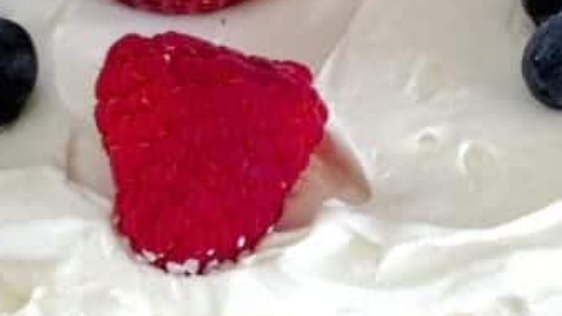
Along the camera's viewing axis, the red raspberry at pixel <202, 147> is 37.8 cm out.
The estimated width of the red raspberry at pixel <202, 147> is 2.7 cm.
